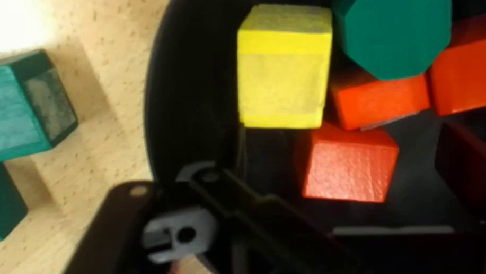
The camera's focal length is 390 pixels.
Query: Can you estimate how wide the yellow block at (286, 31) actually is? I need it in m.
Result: 0.033 meters
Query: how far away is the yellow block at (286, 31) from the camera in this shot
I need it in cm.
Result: 13.5 centimeters
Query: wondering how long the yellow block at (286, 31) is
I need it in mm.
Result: 49 millimeters
